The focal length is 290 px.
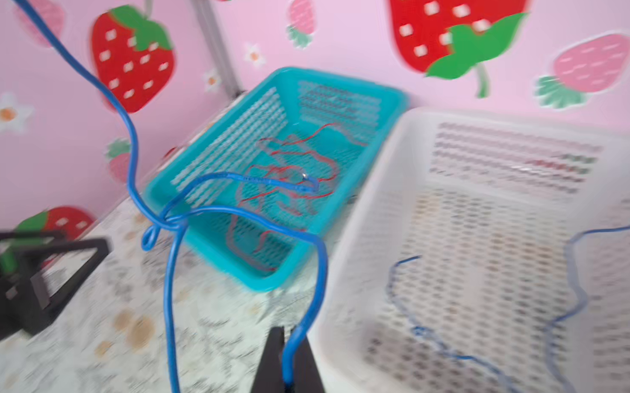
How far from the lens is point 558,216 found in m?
0.40

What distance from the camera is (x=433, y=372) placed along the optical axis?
32.1 centimetres

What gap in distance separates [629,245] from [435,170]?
0.666ft

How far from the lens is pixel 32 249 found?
0.686 feet

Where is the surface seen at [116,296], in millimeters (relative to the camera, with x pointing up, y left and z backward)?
(-143, 307, -421)

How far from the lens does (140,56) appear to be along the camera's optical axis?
0.53 m

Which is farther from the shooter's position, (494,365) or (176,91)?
(176,91)

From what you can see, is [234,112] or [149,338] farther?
[234,112]

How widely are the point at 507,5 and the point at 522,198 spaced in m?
0.23

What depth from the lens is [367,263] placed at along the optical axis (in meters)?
0.35

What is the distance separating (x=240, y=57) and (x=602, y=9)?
1.978 ft

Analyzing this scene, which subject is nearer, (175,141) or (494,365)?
(494,365)

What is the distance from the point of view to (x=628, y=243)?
0.32m

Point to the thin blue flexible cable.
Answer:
[131,130]

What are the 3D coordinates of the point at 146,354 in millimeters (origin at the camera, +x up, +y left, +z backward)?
(-194, 222, -367)

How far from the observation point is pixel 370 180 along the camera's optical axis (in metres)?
0.35

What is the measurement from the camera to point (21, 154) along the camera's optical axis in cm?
42.7

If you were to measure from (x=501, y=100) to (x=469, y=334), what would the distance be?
30.2cm
